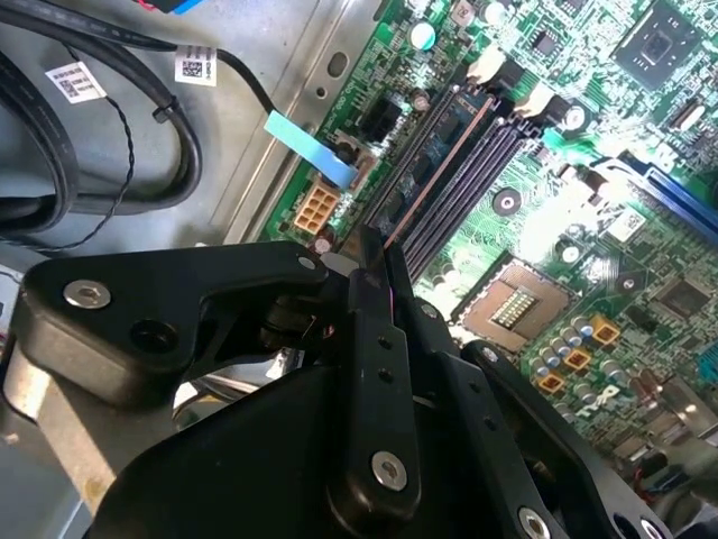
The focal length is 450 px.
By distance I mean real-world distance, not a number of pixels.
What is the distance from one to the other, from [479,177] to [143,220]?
0.147m

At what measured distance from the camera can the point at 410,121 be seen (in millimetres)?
164

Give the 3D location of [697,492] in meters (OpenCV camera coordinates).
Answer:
(0.149, 0.098, 0.194)

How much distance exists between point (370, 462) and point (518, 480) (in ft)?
0.088

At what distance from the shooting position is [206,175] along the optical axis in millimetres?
190

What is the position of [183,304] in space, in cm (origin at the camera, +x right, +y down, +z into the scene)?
(-3.1, 0.6, 7.8)

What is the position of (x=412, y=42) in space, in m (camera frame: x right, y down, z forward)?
(0.018, -0.076, 0.148)

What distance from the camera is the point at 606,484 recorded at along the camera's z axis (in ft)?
0.277

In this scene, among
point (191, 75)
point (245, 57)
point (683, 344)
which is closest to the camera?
point (191, 75)

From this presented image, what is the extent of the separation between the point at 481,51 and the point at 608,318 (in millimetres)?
141

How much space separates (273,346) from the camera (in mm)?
108

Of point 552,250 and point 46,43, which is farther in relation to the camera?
point 552,250

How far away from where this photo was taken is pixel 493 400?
91 mm

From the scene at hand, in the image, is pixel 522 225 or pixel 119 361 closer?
pixel 119 361

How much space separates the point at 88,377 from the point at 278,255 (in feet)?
0.175

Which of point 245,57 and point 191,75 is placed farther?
point 245,57

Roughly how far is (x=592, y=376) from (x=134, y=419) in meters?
0.232

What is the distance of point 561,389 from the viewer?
0.779ft

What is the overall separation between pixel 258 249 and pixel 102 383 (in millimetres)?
50

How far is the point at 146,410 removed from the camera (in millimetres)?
67

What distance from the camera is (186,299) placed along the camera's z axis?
79 mm

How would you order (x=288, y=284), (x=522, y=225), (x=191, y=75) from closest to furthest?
1. (x=288, y=284)
2. (x=191, y=75)
3. (x=522, y=225)

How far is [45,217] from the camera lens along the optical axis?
0.546ft
